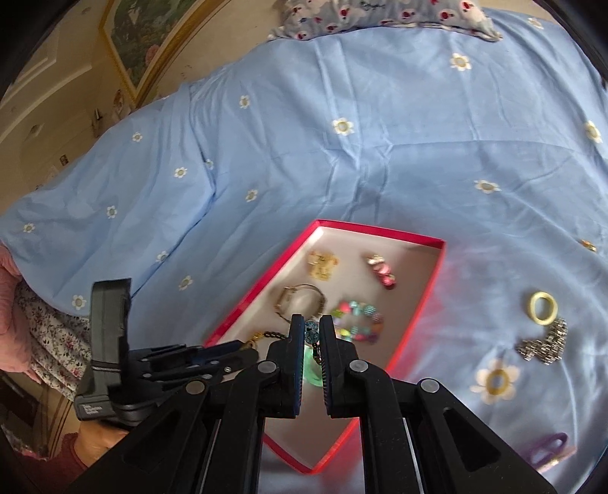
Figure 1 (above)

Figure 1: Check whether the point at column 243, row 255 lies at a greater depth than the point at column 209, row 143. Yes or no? no
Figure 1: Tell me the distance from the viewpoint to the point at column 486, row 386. The depth is 14.1 centimeters.
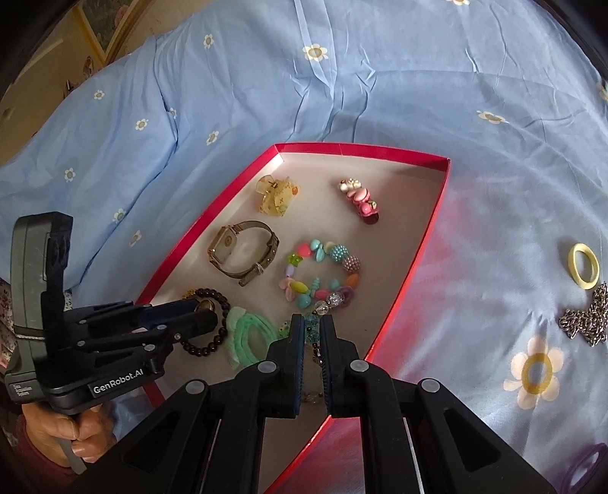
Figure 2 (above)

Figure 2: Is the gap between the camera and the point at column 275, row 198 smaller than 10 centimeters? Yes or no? no
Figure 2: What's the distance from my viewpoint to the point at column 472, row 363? It's 9.6 centimeters away.
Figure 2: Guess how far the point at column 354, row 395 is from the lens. Depth: 6.7 centimeters.
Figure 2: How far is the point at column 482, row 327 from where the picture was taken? Maybe 10.6 centimeters.
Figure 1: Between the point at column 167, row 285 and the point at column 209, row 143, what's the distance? Approximately 53.3 centimeters.
